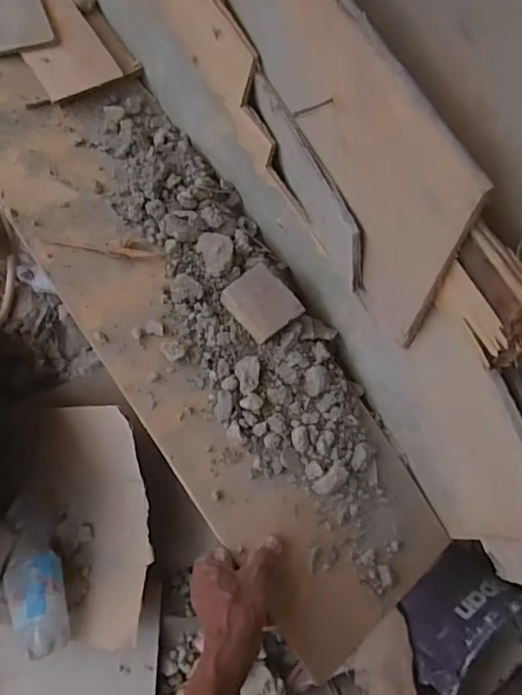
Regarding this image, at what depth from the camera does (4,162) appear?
642 millimetres

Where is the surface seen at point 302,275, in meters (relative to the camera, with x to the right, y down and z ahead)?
(0.050, -0.088, 0.686)

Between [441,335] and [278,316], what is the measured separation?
205mm

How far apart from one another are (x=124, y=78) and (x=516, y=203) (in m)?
0.561

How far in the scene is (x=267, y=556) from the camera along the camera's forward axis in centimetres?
53.3

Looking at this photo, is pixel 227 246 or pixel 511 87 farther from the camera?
pixel 227 246

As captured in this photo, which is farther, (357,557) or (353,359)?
(353,359)

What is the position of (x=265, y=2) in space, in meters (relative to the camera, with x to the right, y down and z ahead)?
(0.004, -0.290, 0.484)

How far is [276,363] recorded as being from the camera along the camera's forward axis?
63.6 cm

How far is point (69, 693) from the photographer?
27.66 inches

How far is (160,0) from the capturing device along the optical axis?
630 mm

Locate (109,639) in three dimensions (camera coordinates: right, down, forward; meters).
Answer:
(-0.184, 0.356, 0.650)

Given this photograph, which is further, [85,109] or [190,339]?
[85,109]

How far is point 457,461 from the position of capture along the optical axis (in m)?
0.524

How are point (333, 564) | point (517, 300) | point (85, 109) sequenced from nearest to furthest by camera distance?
point (517, 300)
point (333, 564)
point (85, 109)

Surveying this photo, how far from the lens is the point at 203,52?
613mm

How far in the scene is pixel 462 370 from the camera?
1.483 ft

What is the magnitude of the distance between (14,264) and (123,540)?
0.381m

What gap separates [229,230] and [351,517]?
1.195 ft

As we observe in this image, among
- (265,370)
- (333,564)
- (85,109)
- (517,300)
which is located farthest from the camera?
(85,109)

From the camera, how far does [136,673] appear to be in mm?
703

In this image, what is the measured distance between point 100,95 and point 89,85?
16 mm

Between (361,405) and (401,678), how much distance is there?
39.1 cm
